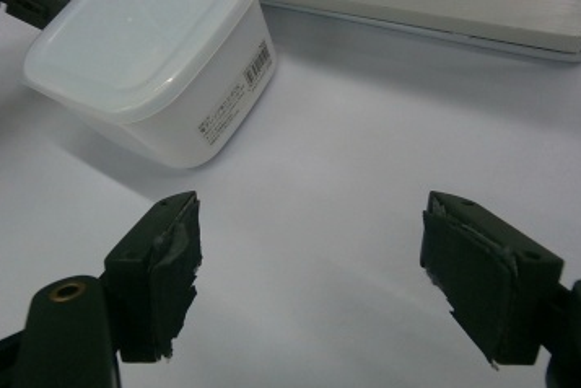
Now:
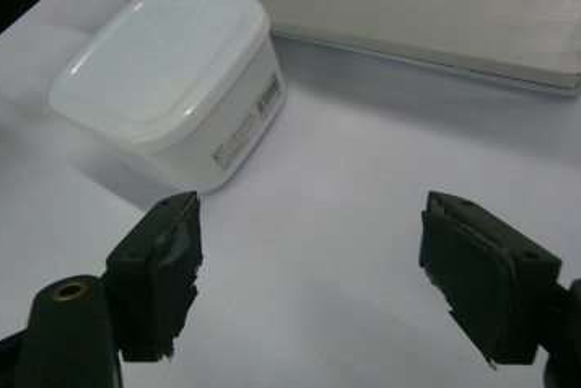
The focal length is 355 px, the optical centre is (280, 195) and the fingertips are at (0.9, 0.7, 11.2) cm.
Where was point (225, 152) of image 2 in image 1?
[212, 124]
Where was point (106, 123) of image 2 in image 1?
[84, 92]
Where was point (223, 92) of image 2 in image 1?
[208, 58]
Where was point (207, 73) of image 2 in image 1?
[190, 38]
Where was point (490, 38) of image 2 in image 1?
[492, 1]
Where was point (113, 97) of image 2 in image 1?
[91, 65]
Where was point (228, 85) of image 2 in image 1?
[214, 51]
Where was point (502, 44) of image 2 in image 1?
[504, 8]
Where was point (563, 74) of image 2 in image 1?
[569, 37]
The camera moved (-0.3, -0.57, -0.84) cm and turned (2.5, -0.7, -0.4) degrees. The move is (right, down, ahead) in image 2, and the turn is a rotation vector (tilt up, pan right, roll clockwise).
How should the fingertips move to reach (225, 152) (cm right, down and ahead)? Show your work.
Match in image 1: (212, 124)
Lens distortion: small
Corrected for the turn = (212, 124) rotated by (-2.5, 0.7, 0.4) degrees = (217, 140)
Parallax in y = 140 - 152 = -12 px
Pixels from centre = 140 - 195 = -55 px
Depth = (focal length × move down - pixels from centre × move ahead) / parallax = (355 × (-0.57) - (-55) × (-0.84)) / (-12) = (-202.35 - 46.2) / (-12) = -248.55 / (-12) = 20.7 cm
Right of the camera = (x - centre x) × depth / focal length = (225 - 280) × 20.7 / 355 = -3.2 cm
Down from the camera = (y - centre y) × depth / focal length = (152 - 195) × 20.7 / 355 = -2.5 cm
From the fingertips = (right, down, depth) - fingertips = (-3.2, -2.5, 20.7) - (0.9, 0.7, 11.2) = (-4.1, -3.2, 9.5) cm
Between the fingers? no
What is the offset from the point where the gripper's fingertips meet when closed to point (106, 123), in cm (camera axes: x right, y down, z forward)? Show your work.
Match in image 1: (84, 92)
Lens distortion: small
Corrected for the turn = (84, 92) rotated by (-2.5, 0.7, 0.4) degrees = (93, 108)
Parallax in y = 108 - 123 = -15 px
Pixels from centre = 108 - 195 = -87 px
Depth = (focal length × move down - pixels from centre × move ahead) / parallax = (355 × (-0.57) - (-87) × (-0.84)) / (-15) = (-202.35 - 73.08) / (-15) = -275.43 / (-15) = 18.4 cm
Right of the camera = (x - centre x) × depth / focal length = (106 - 280) × 18.4 / 355 = -9.0 cm
Down from the camera = (y - centre y) × depth / focal length = (123 - 195) × 18.4 / 355 = -3.7 cm
From the fingertips = (right, down, depth) - fingertips = (-9.0, -3.7, 18.4) - (0.9, 0.7, 11.2) = (-9.9, -4.4, 7.2) cm
Between the fingers? no
